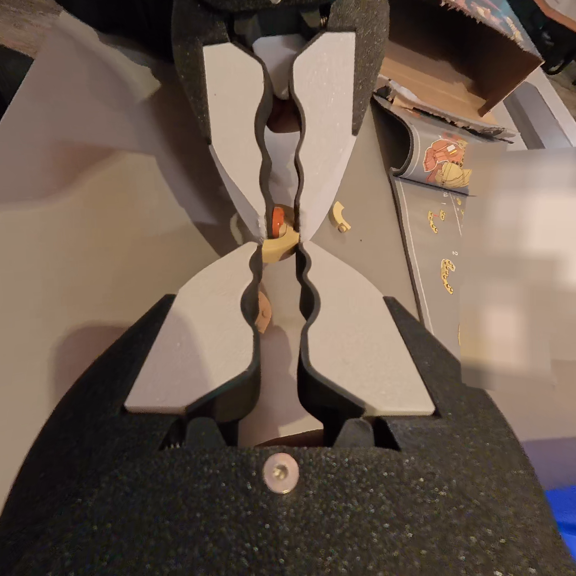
1. I want to know how far the point at (362, 361) is from the camera. No need to be exact.
0.08 m
2. I want to know how far the point at (445, 107) is from the camera. No need to be exact.
0.38 m
3. I want to know how far the point at (94, 466) is from the camera. No need to be exact.
0.05 m
